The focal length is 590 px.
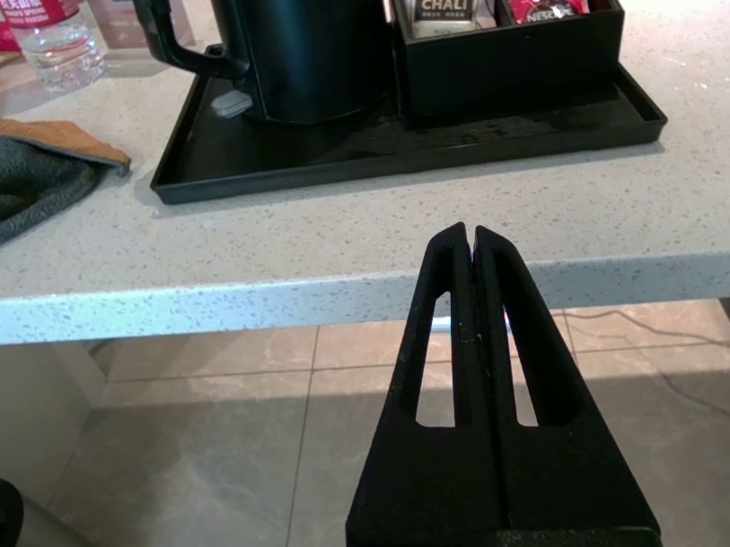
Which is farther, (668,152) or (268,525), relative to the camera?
(268,525)

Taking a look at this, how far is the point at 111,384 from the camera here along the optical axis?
4.975ft

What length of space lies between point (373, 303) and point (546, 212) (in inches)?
4.90

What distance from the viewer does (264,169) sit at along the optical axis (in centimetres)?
44.1

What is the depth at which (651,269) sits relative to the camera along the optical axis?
328mm

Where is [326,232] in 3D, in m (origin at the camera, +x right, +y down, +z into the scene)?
(-0.024, -0.027, 0.381)

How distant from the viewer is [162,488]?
4.251ft

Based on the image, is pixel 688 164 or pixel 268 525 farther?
pixel 268 525

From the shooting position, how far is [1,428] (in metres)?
1.22

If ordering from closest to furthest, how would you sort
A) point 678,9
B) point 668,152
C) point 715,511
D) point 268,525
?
point 668,152
point 678,9
point 715,511
point 268,525

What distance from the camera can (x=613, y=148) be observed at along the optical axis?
404 millimetres

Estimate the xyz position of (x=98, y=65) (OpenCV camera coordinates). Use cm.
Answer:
(-26.4, -20.8, 60.7)

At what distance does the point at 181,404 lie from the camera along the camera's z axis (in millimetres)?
1437

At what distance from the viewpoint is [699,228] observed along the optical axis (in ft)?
1.09

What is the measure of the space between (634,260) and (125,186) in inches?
14.21

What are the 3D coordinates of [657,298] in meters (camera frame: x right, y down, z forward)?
(0.177, 0.015, 0.341)

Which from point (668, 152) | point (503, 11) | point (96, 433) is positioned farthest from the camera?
point (96, 433)

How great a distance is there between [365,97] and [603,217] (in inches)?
8.68

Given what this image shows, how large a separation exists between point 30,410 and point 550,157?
126.9cm

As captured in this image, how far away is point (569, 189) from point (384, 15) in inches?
8.54

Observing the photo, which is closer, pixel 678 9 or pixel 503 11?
pixel 503 11

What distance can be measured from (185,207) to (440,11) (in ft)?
0.81

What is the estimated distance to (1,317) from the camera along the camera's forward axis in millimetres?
396
